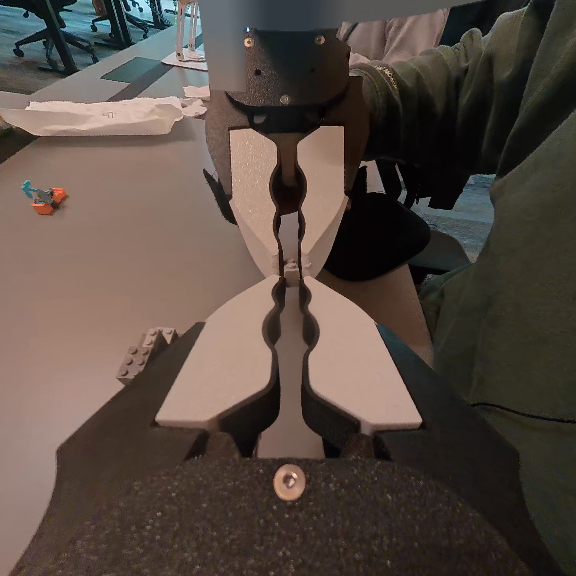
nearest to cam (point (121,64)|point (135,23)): point (121,64)
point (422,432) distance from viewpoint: 6 cm
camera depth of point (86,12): 376 cm
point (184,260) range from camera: 31 cm
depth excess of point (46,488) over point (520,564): 13 cm
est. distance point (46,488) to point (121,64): 109 cm
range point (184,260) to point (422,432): 30 cm
